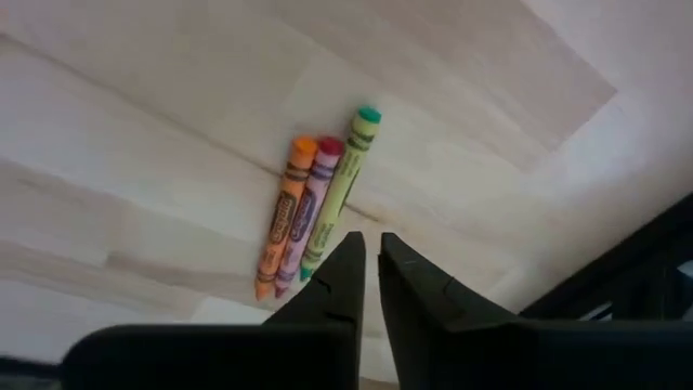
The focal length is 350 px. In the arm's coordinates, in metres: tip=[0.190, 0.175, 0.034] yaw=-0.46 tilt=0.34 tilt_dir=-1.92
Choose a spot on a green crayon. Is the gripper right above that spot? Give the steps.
Green crayon: at (366, 119)
Where the gripper would land: (367, 173)
Offset right in the image ≈ -0.001 m
Offset up in the image ≈ 0.025 m
Image right, in the arm's axes = (cos(yaw), sin(yaw)) = (cos(-0.46), sin(-0.46)) = (0.896, -0.444)
Image up, in the arm's axes = (-sin(yaw), cos(yaw)) = (0.444, 0.896)
Move = offset right · image right + offset up · image up = -0.001 · (0.896, -0.444) + 0.025 · (0.444, 0.896) = (0.010, 0.023) m
New position = tip + move = (0.190, 0.175) + (0.010, 0.023) = (0.200, 0.198) m
Length of the move = √(0.010² + 0.023²) = 0.025 m
Lined up (within 0.02 m)? 0.025 ≥ 0.02, so no
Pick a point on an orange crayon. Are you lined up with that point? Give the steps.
Orange crayon: at (304, 145)
Where the gripper would land: (367, 173)
Offset right in the image ≈ -0.024 m
Offset up in the image ≈ 0.016 m
Image right, in the arm's axes = (cos(yaw), sin(yaw)) = (cos(-0.46), sin(-0.46)) = (0.896, -0.444)
Image up, in the arm's axes = (-sin(yaw), cos(yaw)) = (0.444, 0.896)
Move = offset right · image right + offset up · image up = -0.024 · (0.896, -0.444) + 0.016 · (0.444, 0.896) = (-0.014, 0.025) m
New position = tip + move = (0.190, 0.175) + (-0.014, 0.025) = (0.176, 0.200) m
Length of the move = √((-0.014)² + 0.025²) = 0.029 m
Lined up (within 0.02 m)? 0.029 ≥ 0.02, so no
